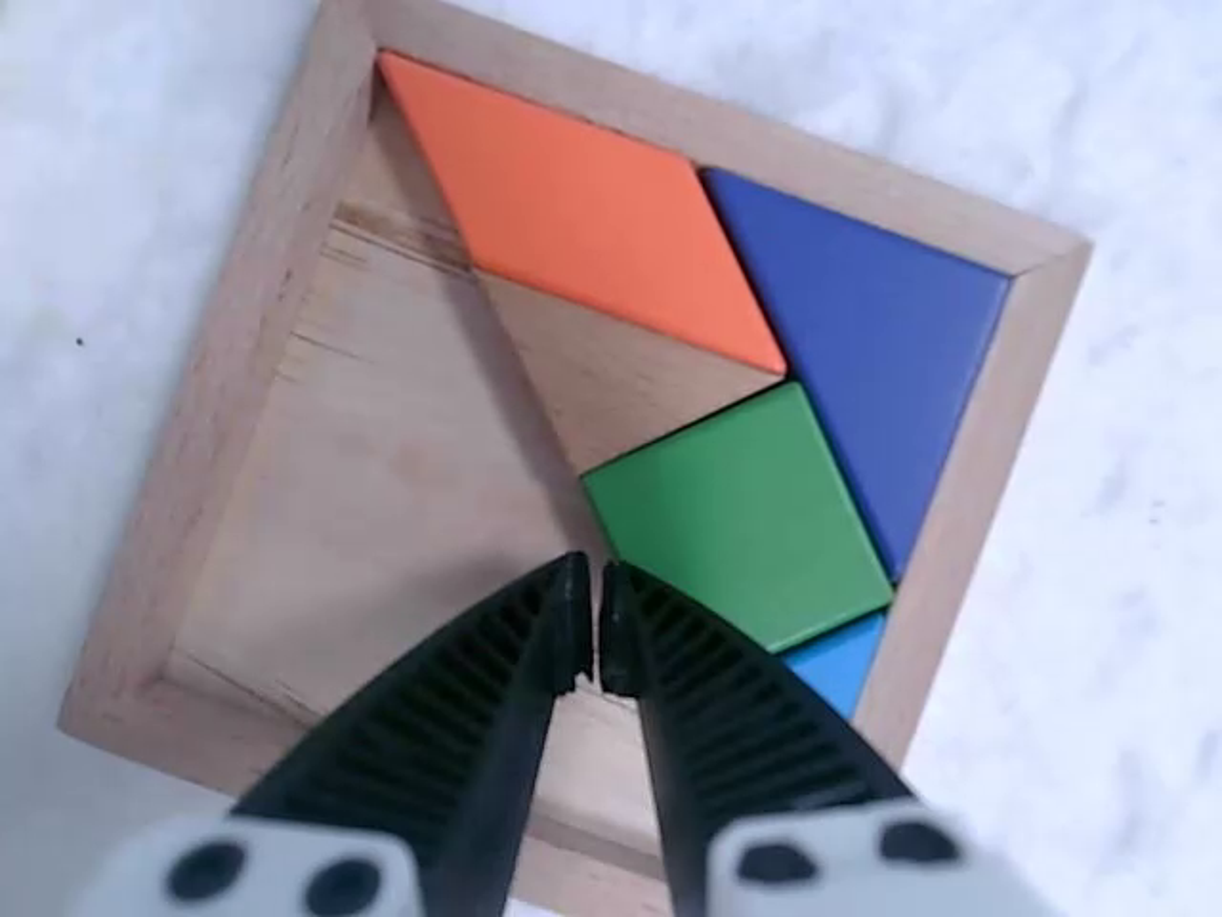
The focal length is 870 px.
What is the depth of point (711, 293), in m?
0.13
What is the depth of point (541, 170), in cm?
12.7
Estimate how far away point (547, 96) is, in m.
0.13
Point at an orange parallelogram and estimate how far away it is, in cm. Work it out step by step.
Location: (573, 201)
Edge pixels: (554, 294), (612, 133)
Apparent size = √((612 − 554)² + (294 − 133)²) = 171 px
Actual size ≈ 2.5 cm
Distance from the camera = focal length × actual size ÷ apparent size = 870 × 2.5 ÷ 171 = 12.7 cm
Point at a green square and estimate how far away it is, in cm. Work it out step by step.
Location: (736, 516)
Edge pixels: (689, 426), (787, 648)
Apparent size = √((787 − 689)² + (648 − 426)²) = 243 px
Actual size ≈ 3.6 cm
Distance from the camera = focal length × actual size ÷ apparent size = 870 × 3.6 ÷ 243 = 12.9 cm
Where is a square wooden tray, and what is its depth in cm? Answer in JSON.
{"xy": [230, 383], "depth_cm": 13.2}
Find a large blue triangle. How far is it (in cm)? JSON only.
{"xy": [879, 325], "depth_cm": 12.7}
